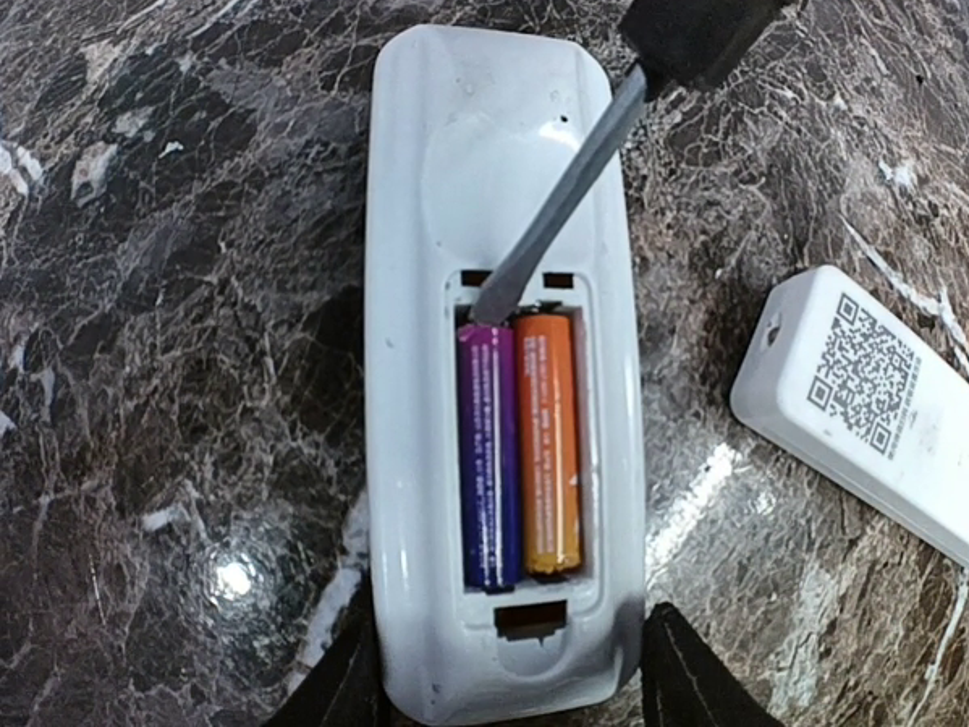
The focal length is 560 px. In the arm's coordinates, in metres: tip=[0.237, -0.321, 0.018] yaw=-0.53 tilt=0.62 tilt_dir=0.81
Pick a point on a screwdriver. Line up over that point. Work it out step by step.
Screwdriver: pixel (702, 7)
Going straight down, the gripper lands at: (517, 635)
Error right in the image ~ 0.008 m
Error up in the image ~ 0.077 m
Image right, in the arm's axes = (cos(yaw), sin(yaw)) = (cos(-0.53), sin(-0.53)) = (0.863, -0.506)
Image up, in the arm's axes = (-sin(yaw), cos(yaw)) = (0.506, 0.863)
Move = error right * image right + error up * image up = 0.008 * (0.863, -0.506) + 0.077 * (0.506, 0.863) = (0.046, 0.062) m
Target = tip + move = (0.237, -0.321) + (0.046, 0.062) = (0.283, -0.259) m
Distance to move = sqrt(0.046**2 + 0.062**2) = 0.077 m
Lined up to begin with (within 0.02 m)? 0.077 >= 0.02, so no
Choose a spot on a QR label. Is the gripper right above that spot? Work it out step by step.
QR label: pixel (864, 382)
Going straight down, the gripper lands at: (517, 635)
Error right in the image ~ 0.070 m
Error up in the image ~ 0.045 m
Image right, in the arm's axes = (cos(yaw), sin(yaw)) = (cos(-0.53), sin(-0.53)) = (0.863, -0.506)
Image up, in the arm's axes = (-sin(yaw), cos(yaw)) = (0.506, 0.863)
Move = error right * image right + error up * image up = 0.070 * (0.863, -0.506) + 0.045 * (0.506, 0.863) = (0.083, 0.003) m
Target = tip + move = (0.237, -0.321) + (0.083, 0.003) = (0.320, -0.318) m
Distance to move = sqrt(0.083**2 + 0.003**2) = 0.083 m
Lined up (within 0.02 m)? 0.083 >= 0.02, so no
